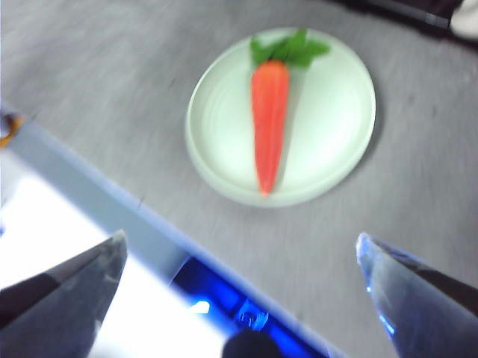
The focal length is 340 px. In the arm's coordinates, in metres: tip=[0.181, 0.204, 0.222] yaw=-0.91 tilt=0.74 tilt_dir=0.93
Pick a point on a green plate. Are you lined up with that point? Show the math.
Green plate: pixel (331, 102)
Spot straight below the gripper: (292, 276)
Offset right in the picture ≈ 0.049 m
Offset up in the picture ≈ 0.182 m
Picture right, in the arm's axes = (cos(yaw), sin(yaw)) = (cos(-0.91), sin(-0.91)) = (0.614, -0.790)
Picture up, in the arm's axes = (-sin(yaw), cos(yaw)) = (0.790, 0.614)
Move = offset right · picture right + offset up · picture up = 0.049 · (0.614, -0.790) + 0.182 · (0.790, 0.614) = (0.174, 0.073) m
Target = tip + move = (0.181, 0.204) + (0.174, 0.073) = (0.355, 0.277) m
Length of the move = √(0.174² + 0.073²) = 0.189 m
Lined up (within 0.02 m)? 0.189 ≥ 0.02, so no
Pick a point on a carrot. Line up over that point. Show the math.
Carrot: pixel (294, 50)
Spot straight below the gripper: (292, 276)
Offset right in the picture ≈ 0.013 m
Offset up in the picture ≈ 0.245 m
Picture right, in the arm's axes = (cos(yaw), sin(yaw)) = (cos(-0.91), sin(-0.91)) = (0.614, -0.790)
Picture up, in the arm's axes = (-sin(yaw), cos(yaw)) = (0.790, 0.614)
Move = offset right · picture right + offset up · picture up = 0.013 · (0.614, -0.790) + 0.245 · (0.790, 0.614) = (0.202, 0.140) m
Target = tip + move = (0.181, 0.204) + (0.202, 0.140) = (0.383, 0.344) m
Length of the move = √(0.202² + 0.140²) = 0.246 m
Lined up before the move (within 0.02 m)? 0.246 ≥ 0.02, so no
